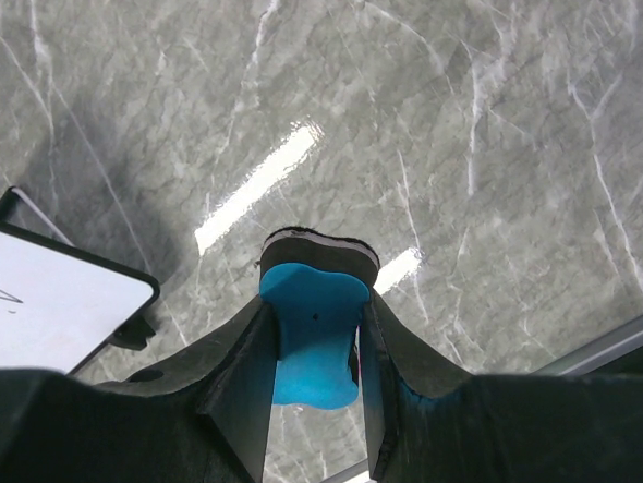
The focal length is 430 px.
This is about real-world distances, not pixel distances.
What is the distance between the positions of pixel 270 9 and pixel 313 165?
0.11 metres

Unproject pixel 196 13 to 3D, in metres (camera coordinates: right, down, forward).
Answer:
(-0.086, -0.157, 0.296)

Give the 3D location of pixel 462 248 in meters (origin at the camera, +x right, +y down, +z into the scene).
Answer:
(0.100, 0.005, 0.301)

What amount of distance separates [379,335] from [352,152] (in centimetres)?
21.5

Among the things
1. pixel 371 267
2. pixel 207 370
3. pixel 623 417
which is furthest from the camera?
pixel 371 267

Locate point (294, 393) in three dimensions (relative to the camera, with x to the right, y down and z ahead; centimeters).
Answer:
(-0.9, 5.4, 15.2)

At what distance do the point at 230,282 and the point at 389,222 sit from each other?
14.3 cm

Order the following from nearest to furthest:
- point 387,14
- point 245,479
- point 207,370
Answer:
1. point 207,370
2. point 245,479
3. point 387,14

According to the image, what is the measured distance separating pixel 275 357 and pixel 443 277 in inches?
7.81

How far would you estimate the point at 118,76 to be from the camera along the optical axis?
326mm

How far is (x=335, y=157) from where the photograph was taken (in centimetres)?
30.4

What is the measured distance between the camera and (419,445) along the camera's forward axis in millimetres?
57

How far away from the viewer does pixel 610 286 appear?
284 mm

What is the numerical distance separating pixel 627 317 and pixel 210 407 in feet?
1.04

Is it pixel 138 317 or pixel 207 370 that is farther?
pixel 138 317

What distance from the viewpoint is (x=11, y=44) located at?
13.37 inches

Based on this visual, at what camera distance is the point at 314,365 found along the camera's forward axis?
0.15m

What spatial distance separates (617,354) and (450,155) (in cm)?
18.6

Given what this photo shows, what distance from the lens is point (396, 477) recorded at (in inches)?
3.03

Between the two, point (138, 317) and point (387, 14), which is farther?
point (138, 317)

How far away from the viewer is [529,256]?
0.29 meters

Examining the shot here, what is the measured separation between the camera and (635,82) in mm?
245

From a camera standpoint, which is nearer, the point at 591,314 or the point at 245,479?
the point at 245,479
